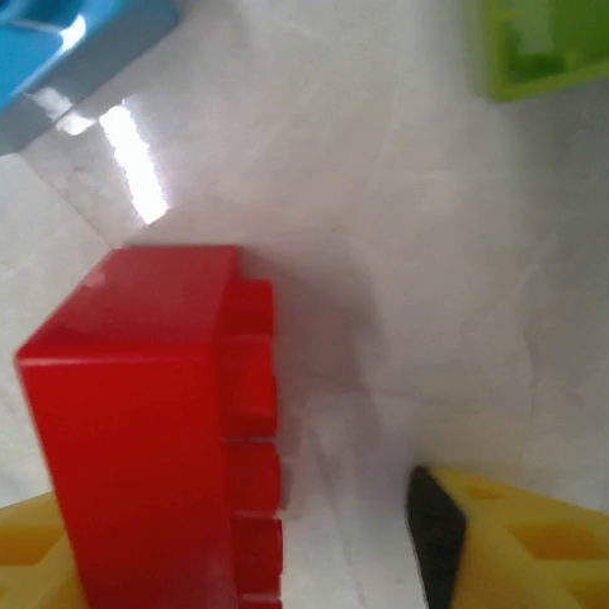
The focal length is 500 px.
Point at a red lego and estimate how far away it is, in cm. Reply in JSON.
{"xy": [147, 373], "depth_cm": 4.8}
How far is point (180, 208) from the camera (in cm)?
7.2
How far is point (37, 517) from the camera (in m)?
0.071
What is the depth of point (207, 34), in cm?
6.2
